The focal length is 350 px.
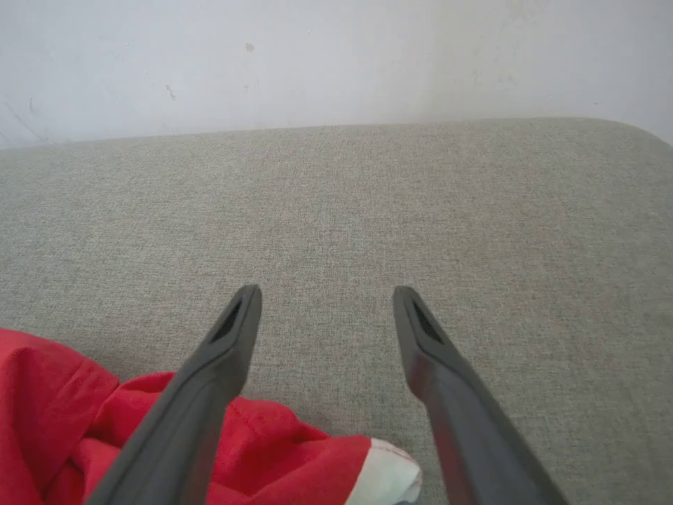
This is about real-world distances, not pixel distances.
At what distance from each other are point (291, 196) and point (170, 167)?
13.3 centimetres

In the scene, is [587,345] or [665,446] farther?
[587,345]

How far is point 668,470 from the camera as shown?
0.14m

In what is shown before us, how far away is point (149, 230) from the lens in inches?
9.81

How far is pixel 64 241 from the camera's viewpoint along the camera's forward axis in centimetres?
24.8

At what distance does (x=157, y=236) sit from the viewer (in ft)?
0.80

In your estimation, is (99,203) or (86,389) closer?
(86,389)

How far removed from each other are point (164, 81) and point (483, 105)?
417mm

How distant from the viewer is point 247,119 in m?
0.48

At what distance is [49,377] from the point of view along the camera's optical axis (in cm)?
13.1

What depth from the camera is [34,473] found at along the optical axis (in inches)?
4.61

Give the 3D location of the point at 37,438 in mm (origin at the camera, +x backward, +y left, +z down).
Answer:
(-121, 111, 69)

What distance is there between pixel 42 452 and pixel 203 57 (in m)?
0.44

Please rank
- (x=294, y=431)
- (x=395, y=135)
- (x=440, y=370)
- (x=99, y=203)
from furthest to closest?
(x=395, y=135)
(x=99, y=203)
(x=294, y=431)
(x=440, y=370)

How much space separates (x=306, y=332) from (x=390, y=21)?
0.36 m

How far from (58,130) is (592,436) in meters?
0.70

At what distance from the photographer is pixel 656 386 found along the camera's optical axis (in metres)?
0.17

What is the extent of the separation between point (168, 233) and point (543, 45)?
439 mm

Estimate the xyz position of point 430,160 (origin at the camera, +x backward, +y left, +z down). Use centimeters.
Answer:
(-29.4, -7.9, -7.7)

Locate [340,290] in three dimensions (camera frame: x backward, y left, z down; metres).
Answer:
(-0.205, -0.002, 0.022)

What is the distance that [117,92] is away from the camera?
0.46 meters

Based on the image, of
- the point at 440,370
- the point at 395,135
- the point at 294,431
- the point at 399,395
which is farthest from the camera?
the point at 395,135

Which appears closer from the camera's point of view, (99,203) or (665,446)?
(665,446)
